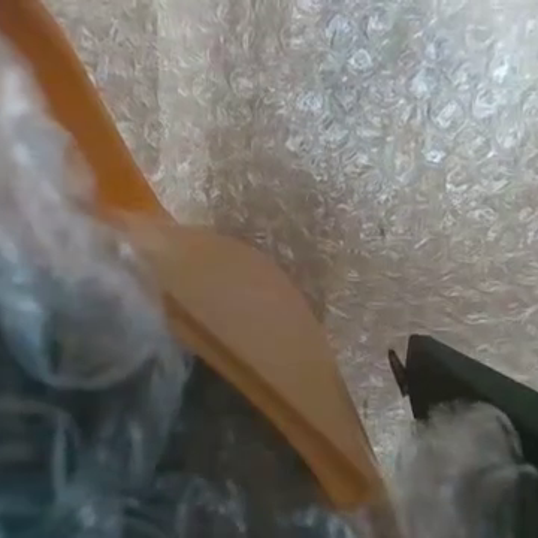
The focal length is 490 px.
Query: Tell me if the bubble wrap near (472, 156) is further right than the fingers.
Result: yes
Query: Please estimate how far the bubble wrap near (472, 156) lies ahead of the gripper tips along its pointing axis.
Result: 39 mm
